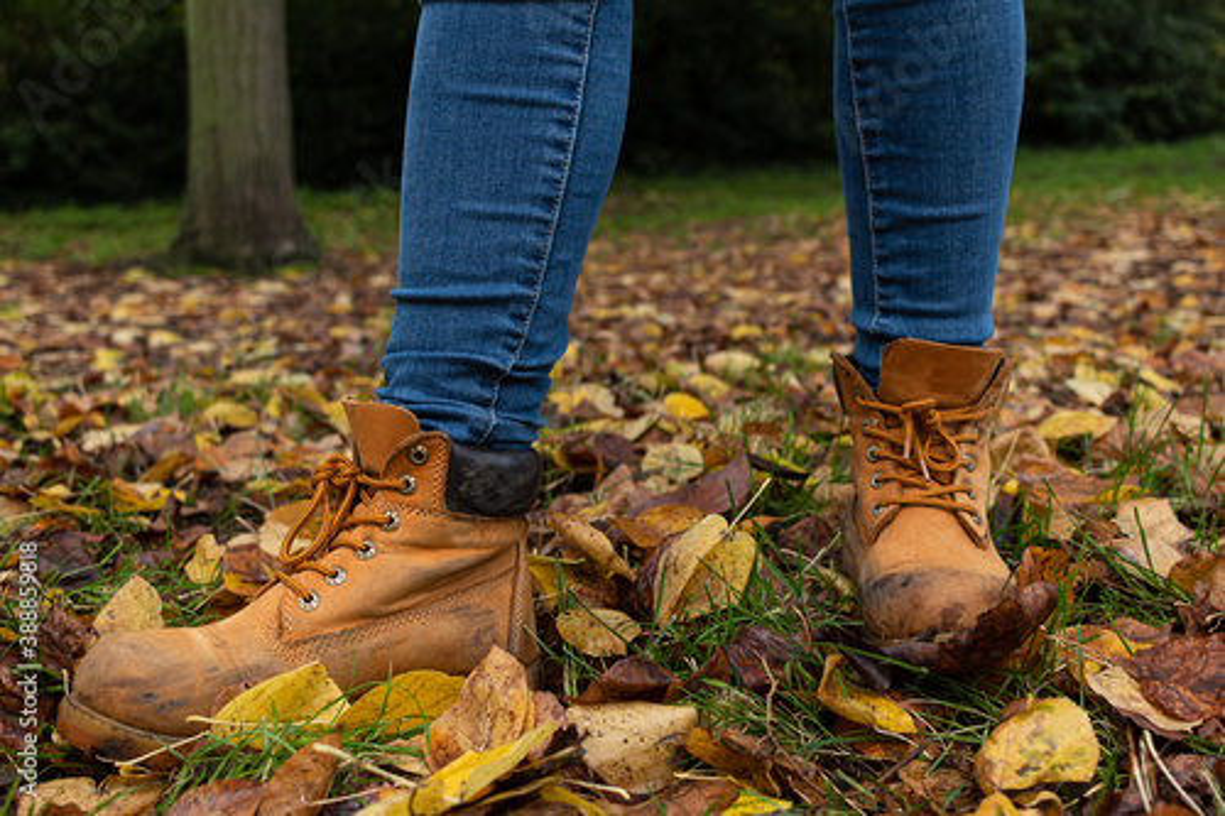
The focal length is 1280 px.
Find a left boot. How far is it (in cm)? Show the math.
Pixel: (922, 488)
Edges: (915, 638), (924, 341)
Size in pixels = √((924 − 915)² + (638 − 341)²) = 297 px
Physical size ≈ 19.8 cm
Distance = focal length × physical size ÷ size in pixels = 1280 × 19.8 ÷ 297 = 85.3 cm
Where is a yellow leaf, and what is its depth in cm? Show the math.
Pixel: (282, 702)
Edges: (211, 721), (339, 687)
Size in pixels = √((339 − 211)² + (721 − 687)²) = 132 px
Physical size ≈ 7.4 cm
Distance = focal length × physical size ÷ size in pixels = 1280 × 7.4 ÷ 132 = 71.8 cm
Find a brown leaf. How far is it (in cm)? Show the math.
Pixel: (986, 635)
Edges: (902, 660), (1057, 599)
Size in pixels = √((1057 − 902)² + (660 − 599)²) = 167 px
Physical size ≈ 9.3 cm
Distance = focal length × physical size ÷ size in pixels = 1280 × 9.3 ÷ 167 = 71.3 cm
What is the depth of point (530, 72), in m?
0.755
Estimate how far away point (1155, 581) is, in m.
0.824
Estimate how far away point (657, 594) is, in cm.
82.1
